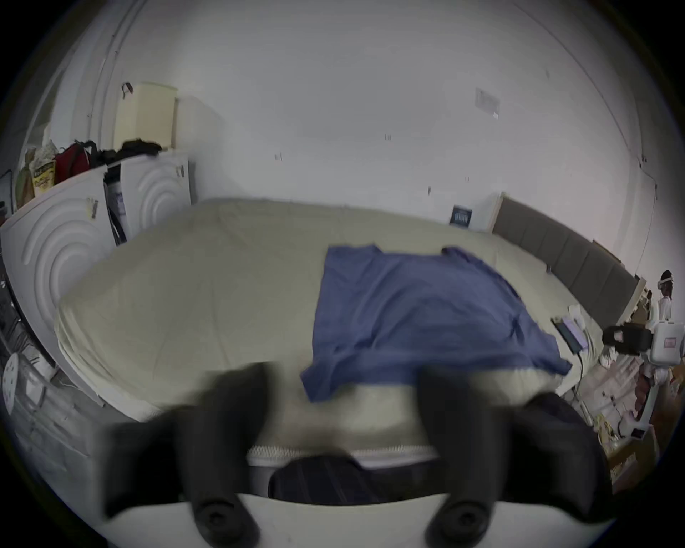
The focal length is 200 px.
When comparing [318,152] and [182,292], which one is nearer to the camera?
[182,292]

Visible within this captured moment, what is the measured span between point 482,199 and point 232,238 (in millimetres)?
1570

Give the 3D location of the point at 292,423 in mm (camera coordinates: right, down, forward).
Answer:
(-58, 172, 189)

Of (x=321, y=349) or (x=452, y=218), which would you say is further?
(x=452, y=218)

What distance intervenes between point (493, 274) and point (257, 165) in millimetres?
1372

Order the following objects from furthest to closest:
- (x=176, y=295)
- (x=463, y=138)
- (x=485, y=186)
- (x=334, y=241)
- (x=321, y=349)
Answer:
1. (x=485, y=186)
2. (x=463, y=138)
3. (x=334, y=241)
4. (x=176, y=295)
5. (x=321, y=349)

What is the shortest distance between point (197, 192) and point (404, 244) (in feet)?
4.75

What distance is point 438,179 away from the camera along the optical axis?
114.9 centimetres

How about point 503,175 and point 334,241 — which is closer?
point 334,241

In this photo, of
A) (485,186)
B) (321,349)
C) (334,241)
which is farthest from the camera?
(485,186)

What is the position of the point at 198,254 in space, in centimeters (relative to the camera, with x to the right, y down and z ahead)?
(-42.8, -6.0, 50.4)

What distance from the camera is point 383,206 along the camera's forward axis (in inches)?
49.17

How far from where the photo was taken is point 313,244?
0.63 meters

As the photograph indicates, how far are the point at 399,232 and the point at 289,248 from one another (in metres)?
0.49

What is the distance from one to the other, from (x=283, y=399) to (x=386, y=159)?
1275mm

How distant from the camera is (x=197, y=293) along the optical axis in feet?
1.21

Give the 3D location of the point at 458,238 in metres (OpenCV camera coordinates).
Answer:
(0.588, -0.183, 0.914)

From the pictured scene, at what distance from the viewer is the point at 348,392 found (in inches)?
9.73

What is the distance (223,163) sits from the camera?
1.07 meters

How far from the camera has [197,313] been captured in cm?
32.6

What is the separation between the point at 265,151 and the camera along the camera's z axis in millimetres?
1055

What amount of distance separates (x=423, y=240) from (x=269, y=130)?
3.605ft

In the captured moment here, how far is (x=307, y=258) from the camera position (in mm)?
550
